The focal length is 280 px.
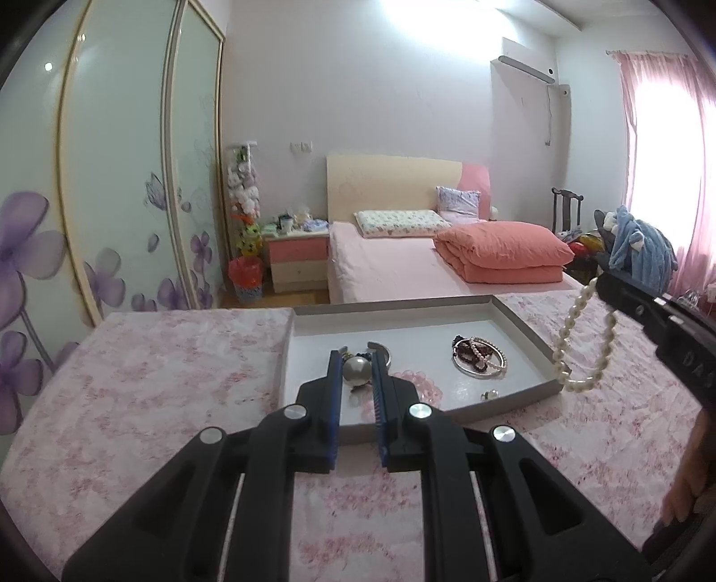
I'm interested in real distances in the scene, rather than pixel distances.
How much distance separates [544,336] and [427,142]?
222.2 cm

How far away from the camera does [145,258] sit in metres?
1.01

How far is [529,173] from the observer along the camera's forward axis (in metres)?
2.30

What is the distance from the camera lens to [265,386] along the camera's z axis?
0.29 meters

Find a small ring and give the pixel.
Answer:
[489, 394]

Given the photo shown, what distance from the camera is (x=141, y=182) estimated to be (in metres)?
0.92

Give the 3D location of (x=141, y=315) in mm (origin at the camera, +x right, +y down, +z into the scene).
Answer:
(-417, 45, 410)

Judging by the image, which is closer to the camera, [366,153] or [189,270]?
[189,270]

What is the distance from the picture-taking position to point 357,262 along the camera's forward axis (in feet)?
4.86

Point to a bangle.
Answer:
[479, 356]

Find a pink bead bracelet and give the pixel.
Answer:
(419, 385)

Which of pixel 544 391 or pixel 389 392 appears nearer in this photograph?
pixel 389 392

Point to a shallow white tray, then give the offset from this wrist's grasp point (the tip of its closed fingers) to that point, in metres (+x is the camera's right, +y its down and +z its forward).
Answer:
(515, 320), offset (0.239, 0.009, 0.234)

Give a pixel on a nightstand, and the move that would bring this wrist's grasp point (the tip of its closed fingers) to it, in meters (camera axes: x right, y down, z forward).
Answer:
(298, 258), offset (-0.435, -0.285, 1.870)

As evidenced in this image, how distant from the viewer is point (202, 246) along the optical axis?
5.480 feet

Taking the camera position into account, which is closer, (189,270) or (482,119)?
(189,270)

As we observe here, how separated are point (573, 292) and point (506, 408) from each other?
47.1cm

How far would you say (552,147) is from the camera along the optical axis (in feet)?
7.20

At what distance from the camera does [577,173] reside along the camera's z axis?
2082mm

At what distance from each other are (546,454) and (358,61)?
2.58 m

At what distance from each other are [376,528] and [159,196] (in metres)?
1.56

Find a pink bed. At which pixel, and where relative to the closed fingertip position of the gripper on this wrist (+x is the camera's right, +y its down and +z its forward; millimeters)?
(403, 264), offset (249, -180, 1325)

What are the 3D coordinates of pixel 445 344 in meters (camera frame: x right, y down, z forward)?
(0.121, 0.072, 0.360)
